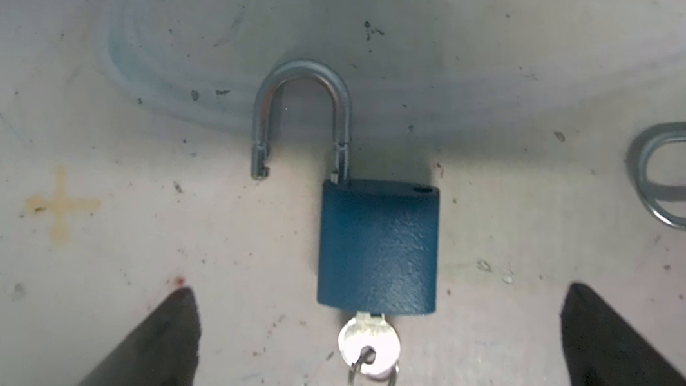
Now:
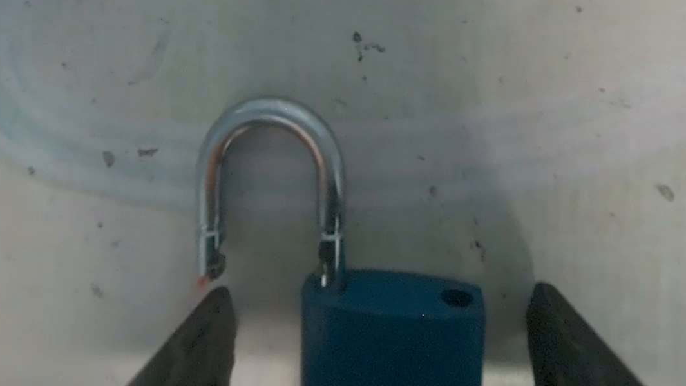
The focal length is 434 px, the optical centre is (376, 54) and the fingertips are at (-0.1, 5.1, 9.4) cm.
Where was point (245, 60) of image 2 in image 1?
[292, 35]
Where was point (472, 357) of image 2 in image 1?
[431, 227]
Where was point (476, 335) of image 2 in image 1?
[434, 210]
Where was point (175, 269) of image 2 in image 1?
[234, 174]
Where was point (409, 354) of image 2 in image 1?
[391, 222]
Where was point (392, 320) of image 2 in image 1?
[382, 200]
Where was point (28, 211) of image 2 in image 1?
[134, 129]
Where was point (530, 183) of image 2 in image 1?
[474, 126]
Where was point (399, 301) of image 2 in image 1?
[386, 192]
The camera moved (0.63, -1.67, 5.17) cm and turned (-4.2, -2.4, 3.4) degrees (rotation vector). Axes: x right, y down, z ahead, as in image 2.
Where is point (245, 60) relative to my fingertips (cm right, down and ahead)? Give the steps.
Match in image 1: (292, 35)
Lens distortion: small
With the camera's turn undone = (292, 35) rotated by (4.2, 2.4, -3.4) degrees = (308, 8)
Shift in x = 308 - 245 = 63 px
Pixels from centre = 308 - 376 = -68 px
Depth = (focal length * move right - pixels from centre * move ahead) / shift = (434 * 0.63 - (-68) * 5.17) / 63 = (273.42 - (-351.56)) / 63 = 624.98 / 63 = 9.9 cm
Right of the camera = (x - centre x) * depth / focal length = (245 - 376) * 9.9 / 434 = -3.0 cm
Down from the camera = (y - centre y) * depth / focal length = (60 - 54) * 9.9 / 434 = 0.1 cm
From the fingertips = (right, down, depth) - fingertips = (-3.0, 0.1, 9.9) - (-0.1, 5.1, 9.4) = (-2.9, -5.0, 0.5) cm
Between the fingers? no
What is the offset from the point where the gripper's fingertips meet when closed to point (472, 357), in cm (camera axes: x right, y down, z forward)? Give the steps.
Match in image 1: (431, 227)
Lens distortion: small
With the camera's turn undone = (431, 227) rotated by (4.2, 2.4, -3.4) degrees = (457, 188)
Shift in y = 188 - 357 = -169 px
Pixels from centre = 188 - 54 = 134 px
Depth = (focal length * move down - pixels from centre * move ahead) / shift = (434 * (-1.67) - 134 * 5.17) / (-169) = (-724.78 - 692.78) / (-169) = -1417.56 / (-169) = 8.4 cm
Right of the camera ≈ 1.9 cm
Down from the camera ≈ 5.5 cm
From the fingertips = (right, down, depth) - fingertips = (1.9, 5.5, 8.4) - (-0.1, 5.1, 9.4) = (2.0, 0.4, -1.0) cm
Between the fingers? yes
